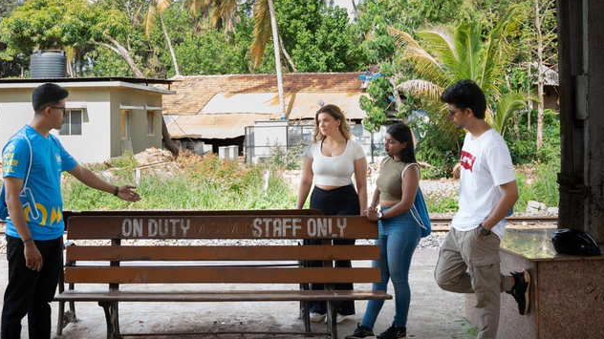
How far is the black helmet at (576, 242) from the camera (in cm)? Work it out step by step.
Endpoints: (552, 242), (597, 244)
Physical span ≈ 29.4 cm
Span in the image = sqrt((597 - 552)^2 + (244 - 242)^2) = 45 px
Focal length ≈ 680 px
Depth = focal length * physical span / span in the image = 680 * 29.4 / 45 = 444.3 cm
